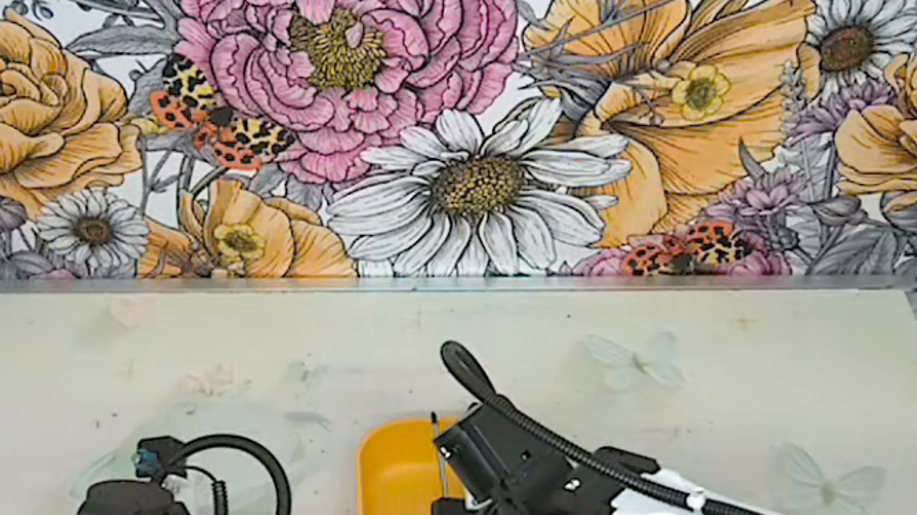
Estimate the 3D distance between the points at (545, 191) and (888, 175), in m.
0.386
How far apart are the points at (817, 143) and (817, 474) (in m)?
0.360
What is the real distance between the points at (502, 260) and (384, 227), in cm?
15.4
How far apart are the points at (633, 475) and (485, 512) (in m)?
0.170
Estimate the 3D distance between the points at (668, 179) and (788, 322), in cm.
22.4
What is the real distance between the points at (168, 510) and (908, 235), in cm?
96.9
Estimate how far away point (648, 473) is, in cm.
65.7
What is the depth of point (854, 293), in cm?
125.8
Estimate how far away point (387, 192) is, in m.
1.178
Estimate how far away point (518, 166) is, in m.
1.158
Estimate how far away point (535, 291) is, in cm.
126.7
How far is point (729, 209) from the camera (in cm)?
120.8
